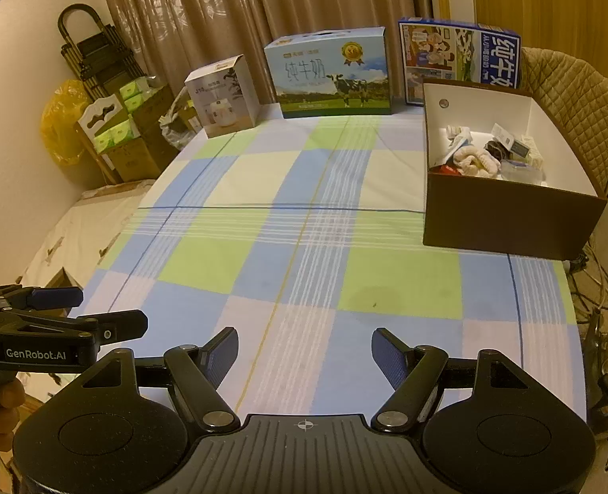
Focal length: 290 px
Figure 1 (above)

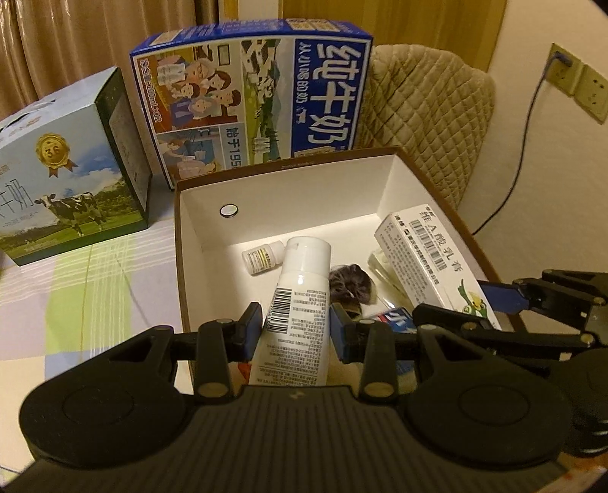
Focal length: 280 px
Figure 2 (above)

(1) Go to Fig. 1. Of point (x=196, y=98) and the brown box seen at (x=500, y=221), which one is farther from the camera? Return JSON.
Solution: {"answer": "point (x=196, y=98)"}
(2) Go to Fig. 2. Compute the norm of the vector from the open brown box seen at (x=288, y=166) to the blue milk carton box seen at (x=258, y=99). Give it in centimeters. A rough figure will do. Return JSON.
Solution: {"answer_cm": 11}
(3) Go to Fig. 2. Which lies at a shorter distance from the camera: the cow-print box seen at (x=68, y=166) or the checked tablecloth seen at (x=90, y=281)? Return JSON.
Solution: {"answer": "cow-print box"}
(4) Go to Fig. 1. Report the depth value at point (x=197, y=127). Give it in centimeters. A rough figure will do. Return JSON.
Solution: {"answer_cm": 119}
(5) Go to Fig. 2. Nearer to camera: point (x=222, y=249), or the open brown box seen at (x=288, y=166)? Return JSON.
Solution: {"answer": "open brown box seen at (x=288, y=166)"}
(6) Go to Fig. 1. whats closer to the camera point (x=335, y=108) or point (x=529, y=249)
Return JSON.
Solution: {"answer": "point (x=529, y=249)"}
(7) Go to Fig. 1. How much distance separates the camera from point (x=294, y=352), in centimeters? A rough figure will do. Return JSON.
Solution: {"answer_cm": 31}
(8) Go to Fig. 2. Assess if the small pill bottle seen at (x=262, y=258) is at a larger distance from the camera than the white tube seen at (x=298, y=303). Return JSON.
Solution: {"answer": true}
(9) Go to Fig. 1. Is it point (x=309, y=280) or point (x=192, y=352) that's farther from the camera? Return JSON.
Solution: {"answer": "point (x=309, y=280)"}
